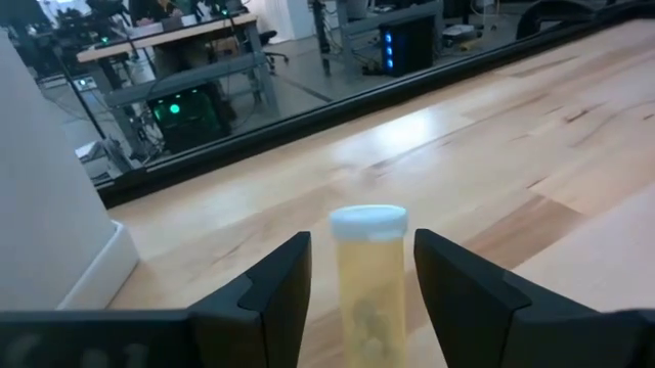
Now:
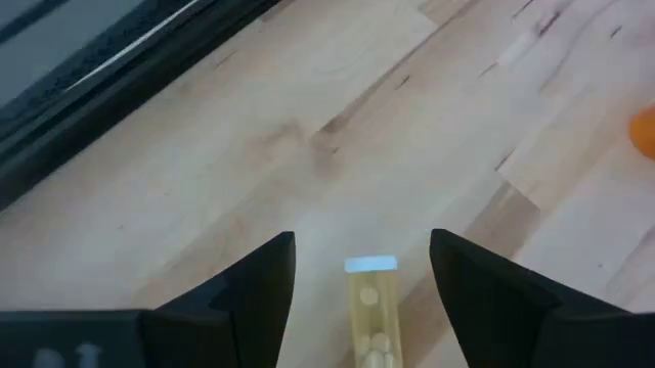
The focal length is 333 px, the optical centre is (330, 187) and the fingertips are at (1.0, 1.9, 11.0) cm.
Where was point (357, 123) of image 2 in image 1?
[402, 163]
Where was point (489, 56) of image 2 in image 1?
[520, 132]
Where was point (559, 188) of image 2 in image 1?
[603, 200]
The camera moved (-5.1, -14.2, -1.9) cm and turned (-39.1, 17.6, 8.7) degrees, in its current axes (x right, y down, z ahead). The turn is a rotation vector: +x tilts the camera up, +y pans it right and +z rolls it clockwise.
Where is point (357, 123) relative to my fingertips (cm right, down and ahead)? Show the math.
In image 1: (402, 163)
Lens distortion: small
Corrected for the turn = (402, 163) rotated by (39.1, -17.6, -8.7) degrees = (273, -131)
Disparity in y = -131 − 123 = -254 px
Pixels from centre = -131 − 187 = -318 px
Depth = (focal length × move down − pixels from centre × move ahead) / disparity = (333 × (-14.2) − (-318) × (-1.9)) / (-254) = (-4728.6 − 604.2) / (-254) = -5332.8 / (-254) = 21.0 cm
Right of the camera = (x − centre x) × depth / focal length = (357 − 330) × 21.0 / 333 = 1.7 cm
Down from the camera = (y − centre y) × depth / focal length = (123 − 187) × 21.0 / 333 = -4.0 cm
Offset = (right, down, depth) − fingertips = (1.7, -4.0, 21.0) − (1.0, 1.9, 11.0) = (0.7, -5.9, 10.0) cm
If I closed now, would that point be between the fingertips? no
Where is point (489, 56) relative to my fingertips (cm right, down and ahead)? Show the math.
In image 1: (520, 132)
Lens distortion: small
Corrected for the turn = (520, 132) rotated by (39.1, -17.6, -8.7) degrees = (420, -190)
Disparity in y = -190 − 56 = -246 px
Pixels from centre = -190 − 187 = -377 px
Depth = (focal length × move down − pixels from centre × move ahead) / disparity = (333 × (-14.2) − (-377) × (-1.9)) / (-246) = (-4728.6 − 716.3) / (-246) = -5444.9 / (-246) = 22.1 cm
Right of the camera = (x − centre x) × depth / focal length = (489 − 330) × 22.1 / 333 = 10.6 cm
Down from the camera = (y − centre y) × depth / focal length = (56 − 187) × 22.1 / 333 = -8.7 cm
Offset = (right, down, depth) − fingertips = (10.6, -8.7, 22.1) − (1.0, 1.9, 11.0) = (9.6, -10.6, 11.1) cm
If I closed now, would that point be between the fingertips? no
